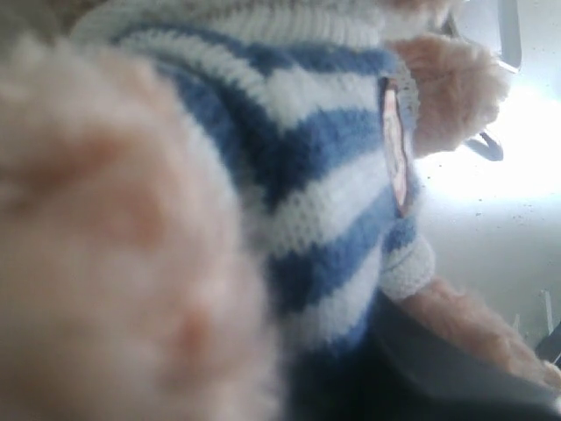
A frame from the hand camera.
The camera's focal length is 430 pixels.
The distance from the camera to the spot at (526, 185) minus the distance to the spot at (486, 253) comes out to 96 mm.
Comparing the spot at (509, 146) and the spot at (550, 17), the smaller distance from the camera belongs to the spot at (509, 146).
The spot at (520, 264) lies at roughly 463 mm from the camera.
The spot at (526, 185) and the spot at (503, 231) are 96 mm apart.
The distance from the camera to the spot at (519, 276) is 458 mm.
